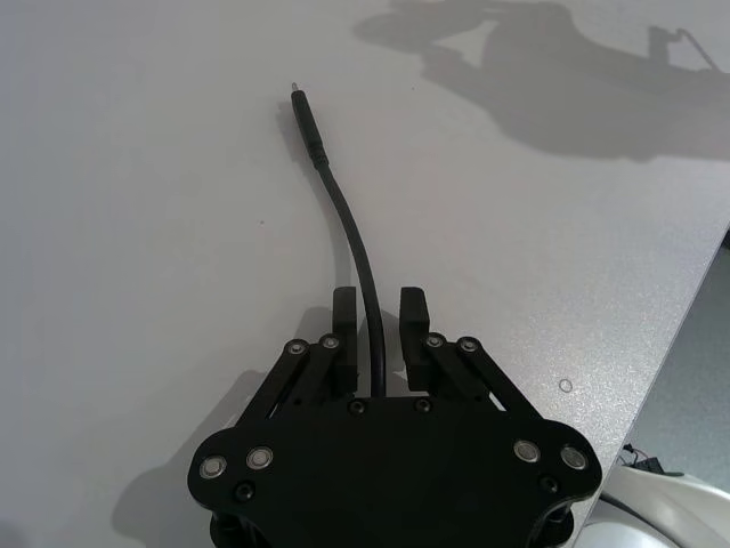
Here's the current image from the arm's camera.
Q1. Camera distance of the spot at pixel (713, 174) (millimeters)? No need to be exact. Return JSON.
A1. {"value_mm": 211}

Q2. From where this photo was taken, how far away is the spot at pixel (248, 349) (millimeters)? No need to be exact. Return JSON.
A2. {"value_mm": 158}

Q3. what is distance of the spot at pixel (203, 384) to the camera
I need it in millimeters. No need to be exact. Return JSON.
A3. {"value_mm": 152}

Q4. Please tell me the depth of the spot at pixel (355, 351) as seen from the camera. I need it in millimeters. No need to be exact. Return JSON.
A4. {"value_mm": 148}

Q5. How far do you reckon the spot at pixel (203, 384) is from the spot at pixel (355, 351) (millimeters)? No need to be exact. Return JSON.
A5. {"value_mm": 53}

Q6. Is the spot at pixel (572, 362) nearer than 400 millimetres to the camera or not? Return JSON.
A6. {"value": true}

